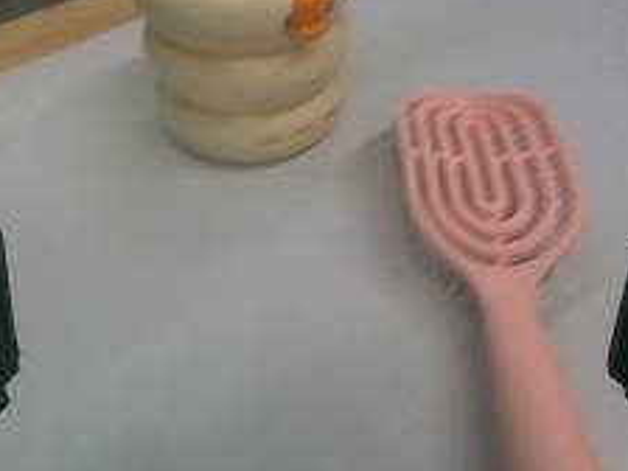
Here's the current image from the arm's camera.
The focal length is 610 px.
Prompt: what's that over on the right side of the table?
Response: a pink hairbrush

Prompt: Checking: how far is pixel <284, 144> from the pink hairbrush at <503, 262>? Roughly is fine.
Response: It's about 119 millimeters.

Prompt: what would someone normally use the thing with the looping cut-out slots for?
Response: it's normally used for brushing and detangling hair.

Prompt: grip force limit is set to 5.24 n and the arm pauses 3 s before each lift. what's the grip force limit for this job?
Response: the grip force limit is 5.24 n.

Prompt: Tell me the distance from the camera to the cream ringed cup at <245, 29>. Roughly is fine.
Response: Close to 254 millimeters.

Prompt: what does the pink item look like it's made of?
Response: molded plastic

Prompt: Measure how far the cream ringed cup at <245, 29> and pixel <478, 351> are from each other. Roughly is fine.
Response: Approximately 163 millimeters.

